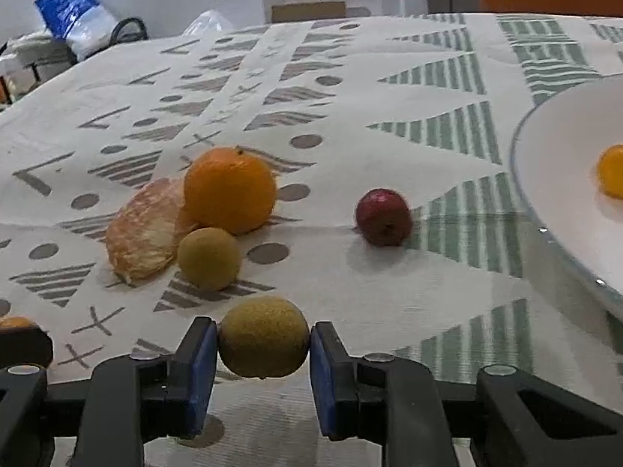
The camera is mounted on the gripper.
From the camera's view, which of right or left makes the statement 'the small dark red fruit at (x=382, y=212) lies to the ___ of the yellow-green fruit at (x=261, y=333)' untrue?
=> left
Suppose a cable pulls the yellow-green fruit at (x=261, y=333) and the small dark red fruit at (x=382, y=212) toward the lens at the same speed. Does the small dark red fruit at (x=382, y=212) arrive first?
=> no
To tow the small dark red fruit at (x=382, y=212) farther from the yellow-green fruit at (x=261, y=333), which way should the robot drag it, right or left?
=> right
